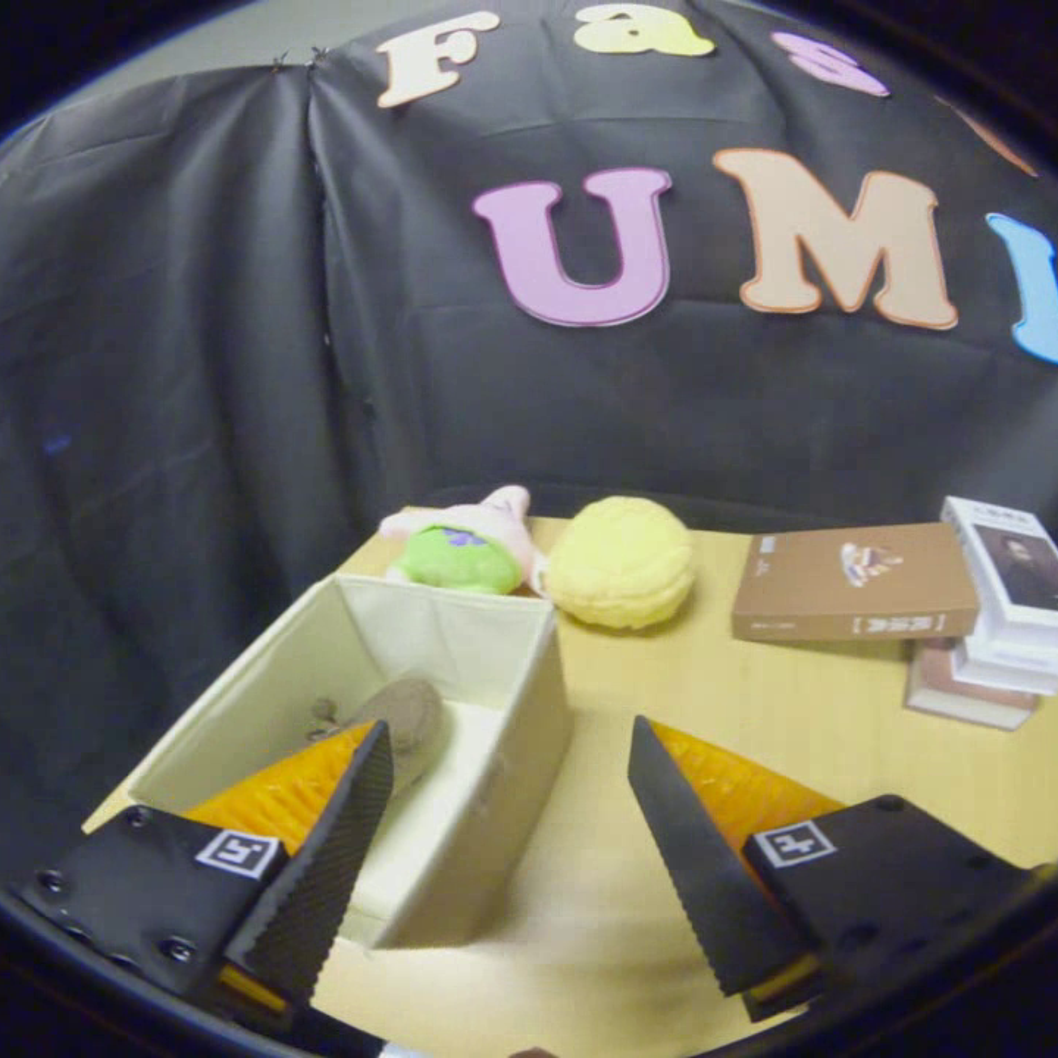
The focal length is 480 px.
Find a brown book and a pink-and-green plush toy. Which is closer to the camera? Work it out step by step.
Brown book: at (866, 582), depth: about 39.4 cm
Pink-and-green plush toy: at (468, 553), depth: about 52.3 cm
Compare the depths: 39.4 < 52.3
Answer: brown book
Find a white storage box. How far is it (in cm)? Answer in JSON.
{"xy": [369, 629], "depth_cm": 39.3}
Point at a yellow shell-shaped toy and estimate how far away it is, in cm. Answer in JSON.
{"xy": [617, 570], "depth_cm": 46.1}
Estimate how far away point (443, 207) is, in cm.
62.7
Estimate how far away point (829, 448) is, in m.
0.617
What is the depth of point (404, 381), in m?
0.832
